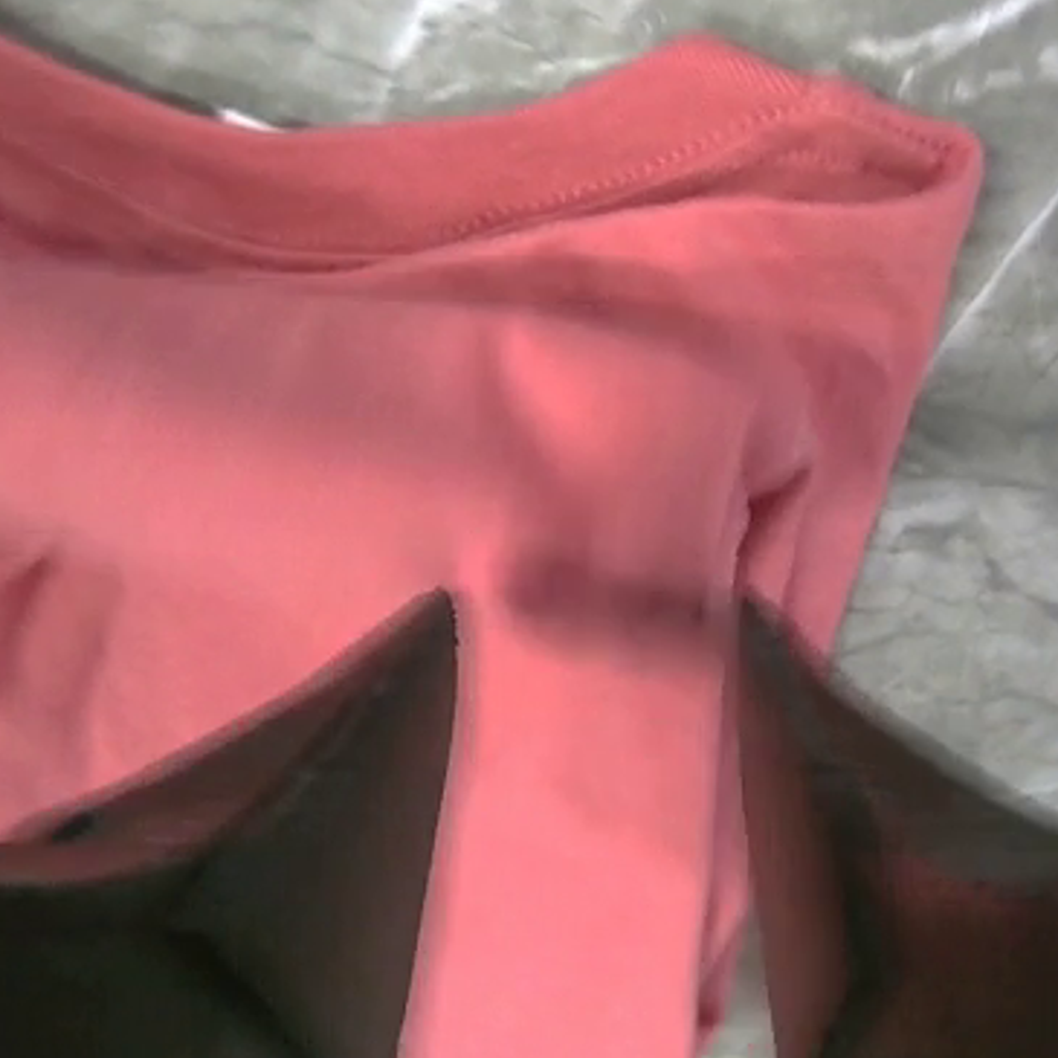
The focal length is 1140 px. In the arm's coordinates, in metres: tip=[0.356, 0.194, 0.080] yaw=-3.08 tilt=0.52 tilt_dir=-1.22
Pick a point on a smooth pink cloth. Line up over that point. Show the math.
Smooth pink cloth: pixel (97, 398)
Where the gripper would land: (650, 485)
Gap right in the picture ≈ -0.103 m
Gap up in the picture ≈ 0.009 m
Picture right, in the arm's axes = (cos(yaw), sin(yaw)) = (cos(-3.08), sin(-3.08)) = (-0.998, -0.062)
Picture up, in the arm's axes = (-sin(yaw), cos(yaw)) = (0.062, -0.998)
Move = gap right × picture right + gap up × picture up = -0.103 × (-0.998, -0.062) + 0.009 × (0.062, -0.998) = (0.103, -0.003) m
New position = tip + move = (0.356, 0.194) + (0.103, -0.003) = (0.459, 0.191) m
Distance to move = √(0.103² + (-0.003)²) = 0.103 m
Lined up to begin with (within 0.02 m)? 0.103 ≥ 0.02, so no
